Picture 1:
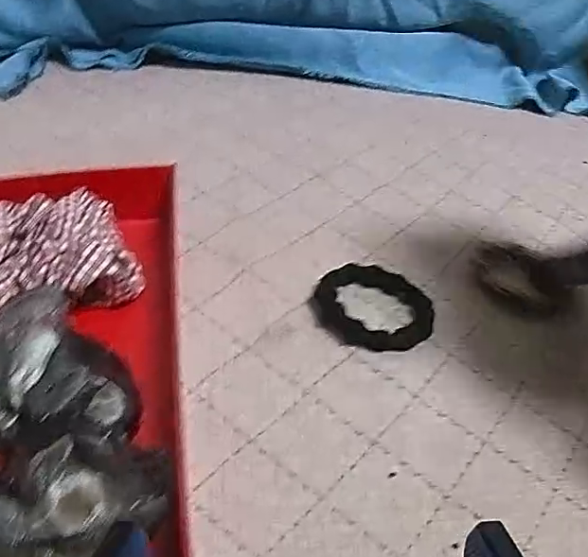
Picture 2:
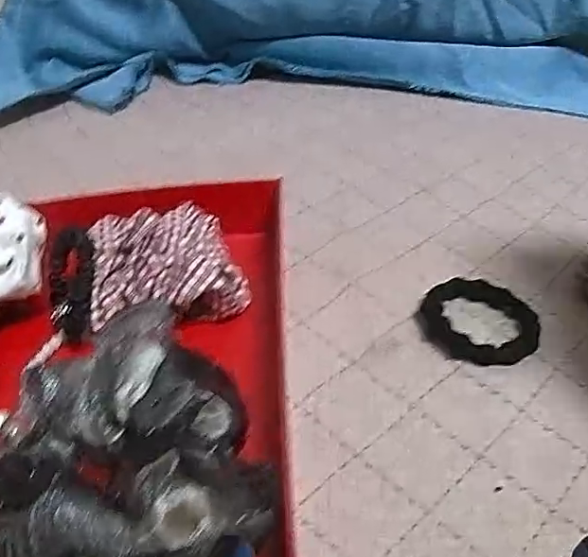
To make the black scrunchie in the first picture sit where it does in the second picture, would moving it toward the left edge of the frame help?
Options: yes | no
no
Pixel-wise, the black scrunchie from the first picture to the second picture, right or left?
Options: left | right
right
